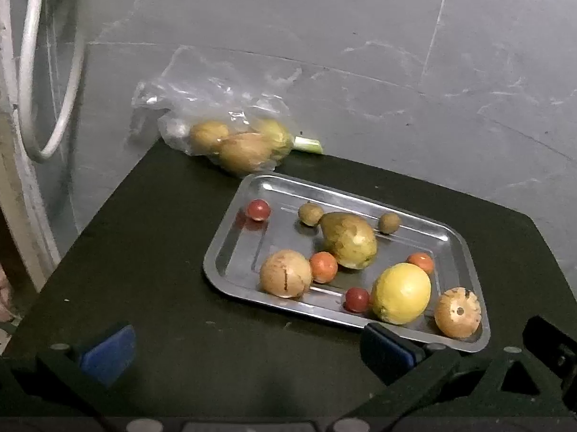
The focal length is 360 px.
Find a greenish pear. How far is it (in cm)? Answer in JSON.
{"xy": [349, 239], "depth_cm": 34.6}
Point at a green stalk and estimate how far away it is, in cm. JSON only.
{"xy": [306, 145], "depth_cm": 54.0}
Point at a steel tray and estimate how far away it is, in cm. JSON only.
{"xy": [231, 239], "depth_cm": 37.2}
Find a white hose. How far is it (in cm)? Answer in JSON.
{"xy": [26, 68], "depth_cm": 32.1}
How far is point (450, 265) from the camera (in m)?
0.397
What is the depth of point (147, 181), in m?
0.442
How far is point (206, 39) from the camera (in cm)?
46.2
